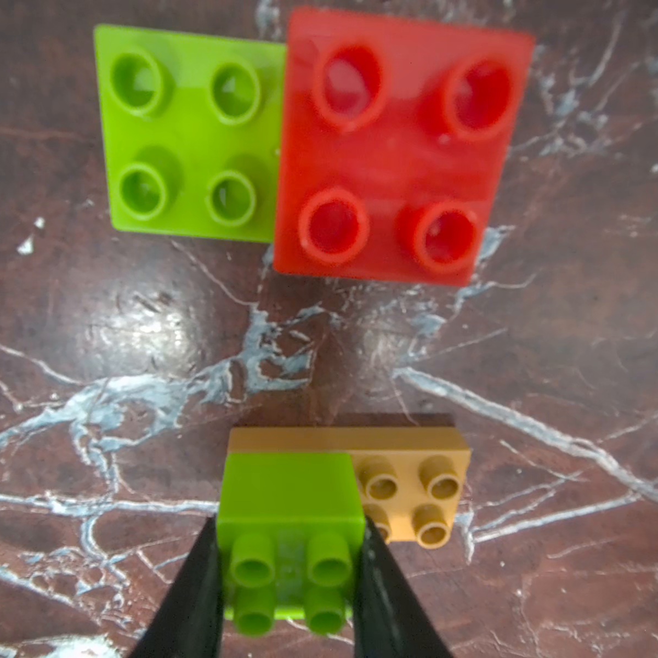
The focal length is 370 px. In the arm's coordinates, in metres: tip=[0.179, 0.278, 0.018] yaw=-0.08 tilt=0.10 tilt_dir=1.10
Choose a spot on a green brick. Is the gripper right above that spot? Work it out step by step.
Green brick: at (290, 494)
Where the gripper would land: (288, 533)
Error right in the image ≈ 0.000 m
Error up in the image ≈ 0.017 m
Image right, in the arm's axes = (cos(yaw), sin(yaw)) = (cos(-0.08), sin(-0.08)) = (0.997, -0.080)
Image up, in the arm's axes = (-sin(yaw), cos(yaw)) = (0.080, 0.997)
Move = error right × image right + error up × image up = 0.000 × (0.997, -0.080) + 0.017 × (0.080, 0.997) = (0.001, 0.017) m
Goal = tip + move = (0.179, 0.278) + (0.001, 0.017) = (0.180, 0.295) m
Length of the move = √(0.001² + 0.017²) = 0.017 m
Lined up (within 0.02 m)? 0.017 < 0.02, so yes
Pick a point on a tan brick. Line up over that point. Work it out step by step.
Tan brick: at (411, 483)
Where the gripper would land: (288, 533)
Error right in the image ≈ 0.033 m
Error up in the image ≈ 0.008 m
Image right, in the arm's axes = (cos(yaw), sin(yaw)) = (cos(-0.08), sin(-0.08)) = (0.997, -0.080)
Image up, in the arm's axes = (-sin(yaw), cos(yaw)) = (0.080, 0.997)
Move = error right × image right + error up × image up = 0.033 × (0.997, -0.080) + 0.008 × (0.080, 0.997) = (0.034, 0.005) m
Goal = tip + move = (0.179, 0.278) + (0.034, 0.005) = (0.213, 0.283) m
Length of the move = √(0.034² + 0.005²) = 0.034 m
Lined up before moving (within 0.02 m)? 0.034 ≥ 0.02, so no
